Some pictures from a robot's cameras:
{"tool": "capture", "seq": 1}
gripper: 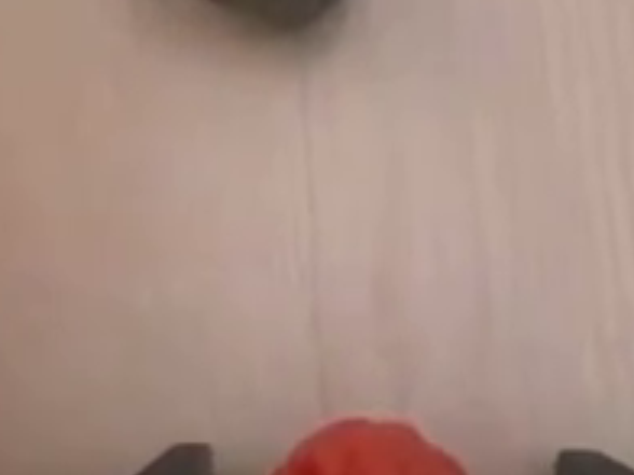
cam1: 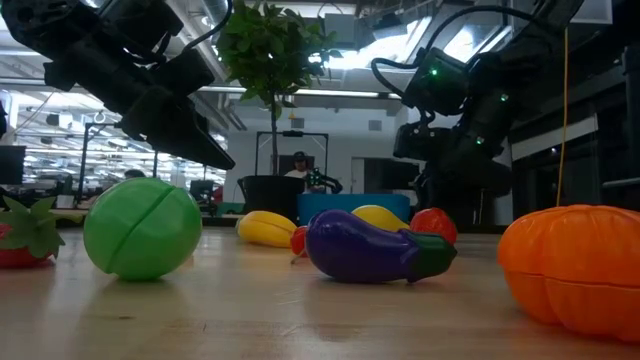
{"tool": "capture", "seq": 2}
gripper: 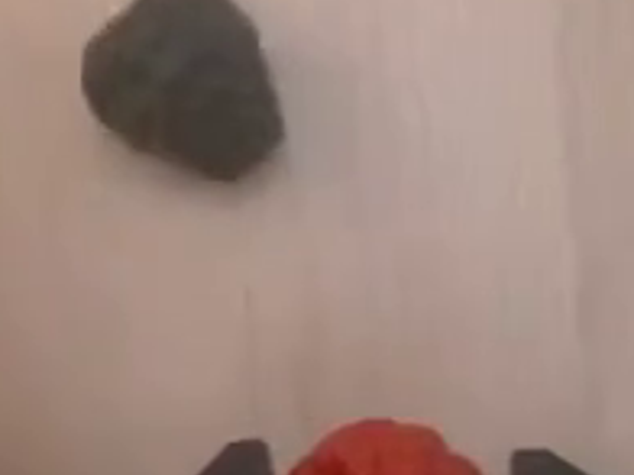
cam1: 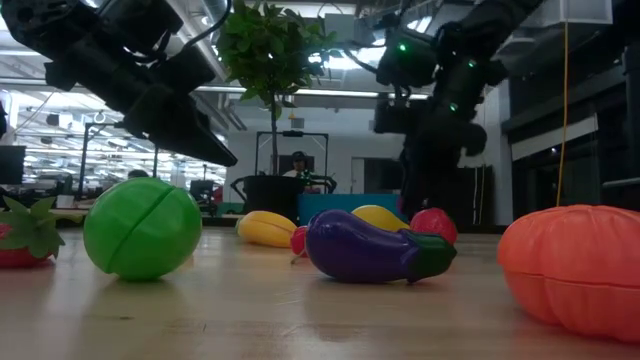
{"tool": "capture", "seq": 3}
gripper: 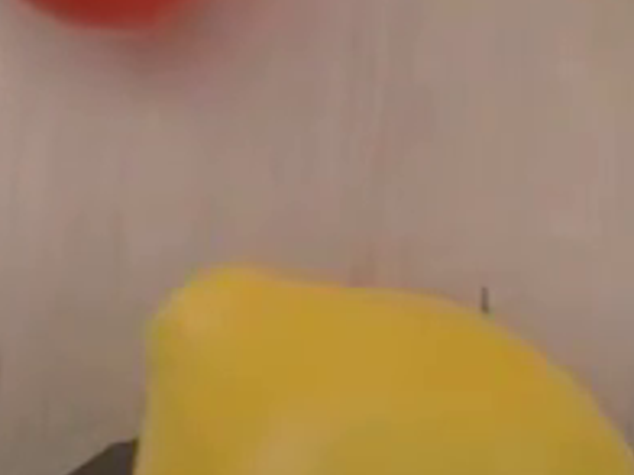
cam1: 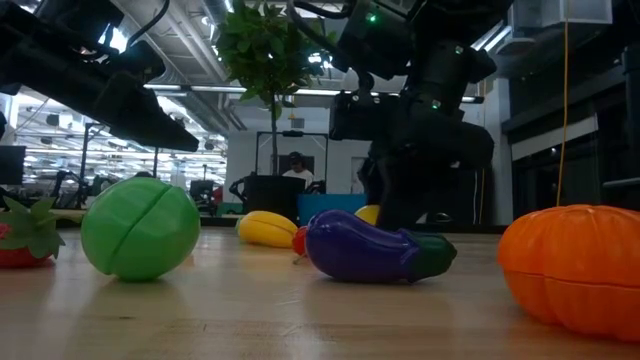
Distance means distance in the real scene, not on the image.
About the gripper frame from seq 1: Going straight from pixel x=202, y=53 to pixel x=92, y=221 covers 2.3 cm.
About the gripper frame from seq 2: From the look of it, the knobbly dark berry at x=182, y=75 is 13.3 cm from the camera.
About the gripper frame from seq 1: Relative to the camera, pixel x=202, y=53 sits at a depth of 12.2 cm.
